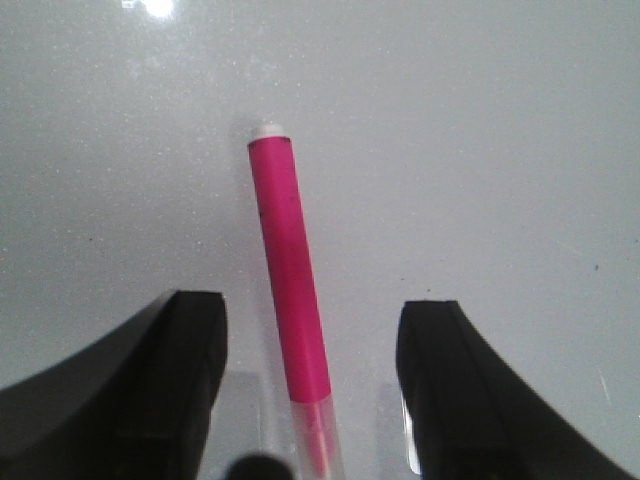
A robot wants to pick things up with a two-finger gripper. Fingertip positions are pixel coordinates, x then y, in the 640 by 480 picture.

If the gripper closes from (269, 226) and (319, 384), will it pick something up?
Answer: No

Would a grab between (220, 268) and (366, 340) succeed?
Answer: Yes

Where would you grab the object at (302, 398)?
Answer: [[239, 298], [342, 279]]

